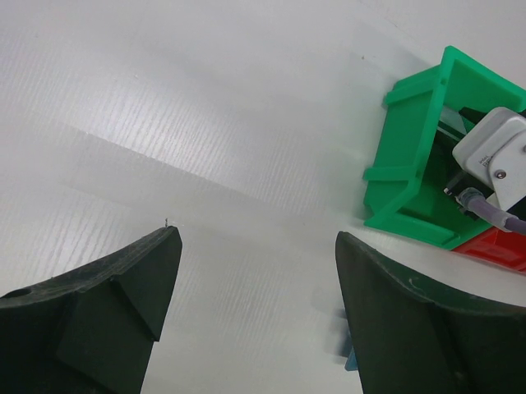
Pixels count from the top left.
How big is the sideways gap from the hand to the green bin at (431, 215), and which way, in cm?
Looks like 20.3 cm to the right.
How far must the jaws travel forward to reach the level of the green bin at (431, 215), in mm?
150 mm forward.
